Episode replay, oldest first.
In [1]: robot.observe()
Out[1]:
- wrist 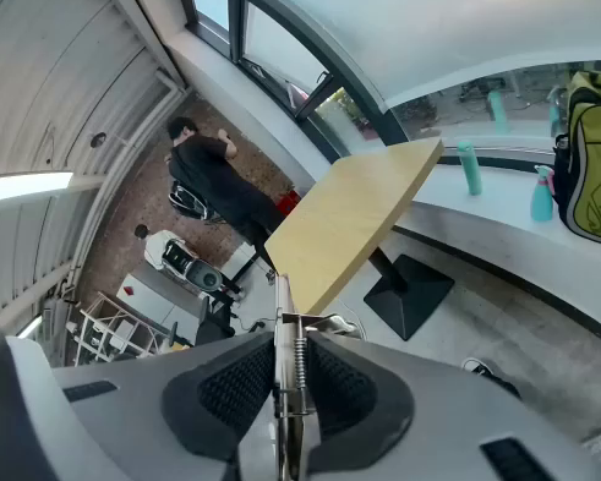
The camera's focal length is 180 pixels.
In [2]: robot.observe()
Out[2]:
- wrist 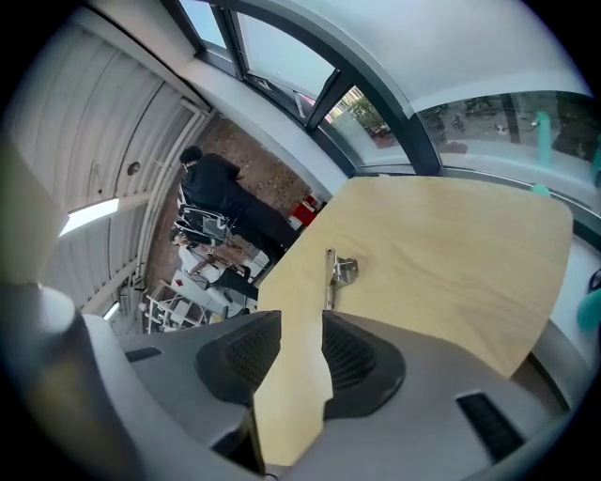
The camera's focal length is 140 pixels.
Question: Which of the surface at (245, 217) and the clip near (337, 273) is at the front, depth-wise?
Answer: the clip near (337, 273)

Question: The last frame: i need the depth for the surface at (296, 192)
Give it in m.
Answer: 2.55 m

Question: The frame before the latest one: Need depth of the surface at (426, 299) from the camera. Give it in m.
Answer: 0.87 m

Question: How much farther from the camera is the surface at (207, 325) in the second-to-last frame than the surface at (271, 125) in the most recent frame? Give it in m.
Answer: 0.19 m

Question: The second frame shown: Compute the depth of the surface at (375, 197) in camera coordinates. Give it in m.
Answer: 0.33 m

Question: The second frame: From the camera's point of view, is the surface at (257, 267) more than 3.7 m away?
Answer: no

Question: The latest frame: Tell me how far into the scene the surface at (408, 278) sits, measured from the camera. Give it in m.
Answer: 0.17 m

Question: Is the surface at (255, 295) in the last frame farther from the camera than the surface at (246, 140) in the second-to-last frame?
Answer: no

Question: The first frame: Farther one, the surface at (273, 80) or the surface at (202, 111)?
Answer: the surface at (202, 111)

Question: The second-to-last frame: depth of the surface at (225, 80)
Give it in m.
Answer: 1.37 m

